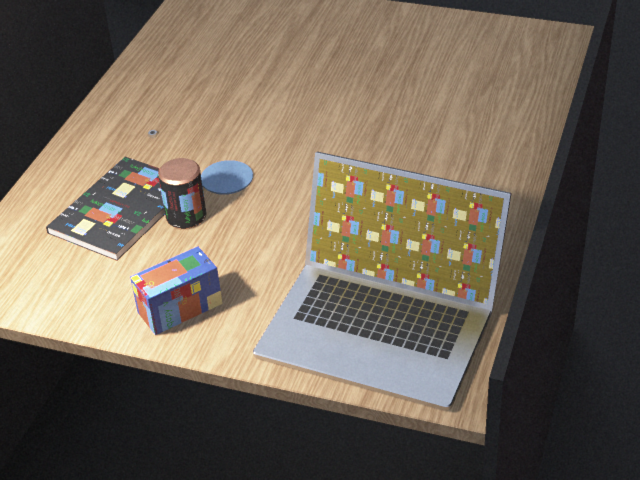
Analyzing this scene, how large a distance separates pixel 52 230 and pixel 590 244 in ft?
5.89

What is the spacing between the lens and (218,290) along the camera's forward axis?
1.98 metres

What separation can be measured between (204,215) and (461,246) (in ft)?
1.63

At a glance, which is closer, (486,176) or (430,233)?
(430,233)

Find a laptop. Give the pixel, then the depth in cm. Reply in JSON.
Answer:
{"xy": [391, 281], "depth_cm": 199.8}

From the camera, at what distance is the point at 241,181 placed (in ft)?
7.36

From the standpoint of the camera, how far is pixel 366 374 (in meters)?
1.85

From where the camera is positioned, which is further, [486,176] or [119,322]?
[486,176]

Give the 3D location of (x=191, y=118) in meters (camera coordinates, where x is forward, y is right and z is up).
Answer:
(2.412, -0.259, 0.245)

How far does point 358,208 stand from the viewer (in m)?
1.98

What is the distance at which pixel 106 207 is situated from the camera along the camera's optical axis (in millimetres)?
2185

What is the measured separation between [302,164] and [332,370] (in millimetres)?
545

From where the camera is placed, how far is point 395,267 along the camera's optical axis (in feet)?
6.52

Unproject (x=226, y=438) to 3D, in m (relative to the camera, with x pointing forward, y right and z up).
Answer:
(2.963, -0.231, -0.491)

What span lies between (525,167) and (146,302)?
77.4 cm

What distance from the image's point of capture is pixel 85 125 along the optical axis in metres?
2.41

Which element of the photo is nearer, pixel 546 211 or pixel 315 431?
pixel 546 211

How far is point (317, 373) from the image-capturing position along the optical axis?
186.9 cm

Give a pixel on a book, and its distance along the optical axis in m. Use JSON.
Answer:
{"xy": [113, 210], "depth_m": 2.177}
